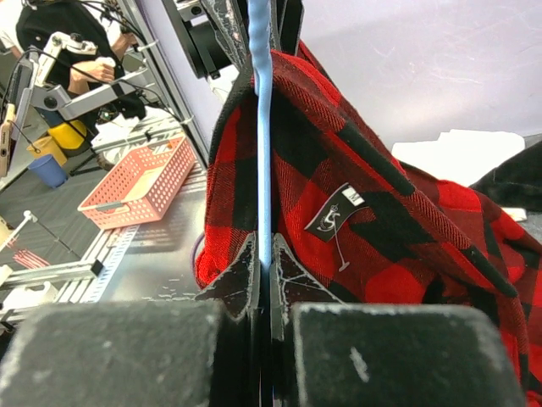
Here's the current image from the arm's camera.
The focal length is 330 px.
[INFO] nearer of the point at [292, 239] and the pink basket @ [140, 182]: point at [292, 239]
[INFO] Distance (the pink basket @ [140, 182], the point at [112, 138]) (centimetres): 46
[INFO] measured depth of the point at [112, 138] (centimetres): 131
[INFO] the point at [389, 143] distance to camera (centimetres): 78
